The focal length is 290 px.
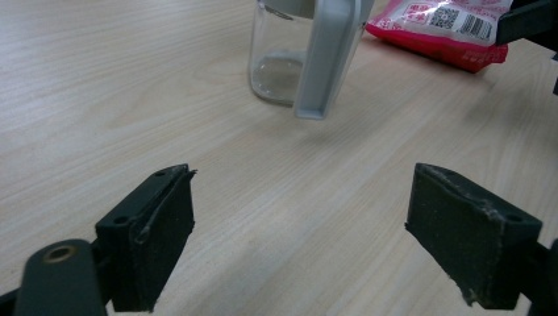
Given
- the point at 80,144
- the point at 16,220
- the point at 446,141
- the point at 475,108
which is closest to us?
the point at 16,220

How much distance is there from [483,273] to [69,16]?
0.352 m

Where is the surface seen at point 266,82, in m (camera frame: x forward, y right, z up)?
(0.218, -0.010, 0.058)

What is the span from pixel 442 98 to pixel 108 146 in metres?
0.281

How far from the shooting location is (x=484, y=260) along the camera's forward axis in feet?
0.203

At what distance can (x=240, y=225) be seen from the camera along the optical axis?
0.503 feet

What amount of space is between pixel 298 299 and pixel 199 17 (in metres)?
0.287

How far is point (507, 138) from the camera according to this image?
0.797 ft

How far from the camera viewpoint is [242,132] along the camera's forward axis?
199mm

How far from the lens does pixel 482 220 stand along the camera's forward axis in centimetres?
6.2

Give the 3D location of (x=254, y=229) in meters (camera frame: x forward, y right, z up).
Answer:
(0.153, -0.013, -0.038)

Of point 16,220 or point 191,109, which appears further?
point 191,109

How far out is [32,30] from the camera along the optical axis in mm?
240

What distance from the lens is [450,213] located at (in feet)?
0.235

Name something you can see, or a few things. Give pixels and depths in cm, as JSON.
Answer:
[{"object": "jar", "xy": [280, 62], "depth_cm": 20.2}]

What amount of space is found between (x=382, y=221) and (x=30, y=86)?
252 millimetres

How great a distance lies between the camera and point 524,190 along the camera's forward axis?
8.06 inches

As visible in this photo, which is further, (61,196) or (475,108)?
(475,108)
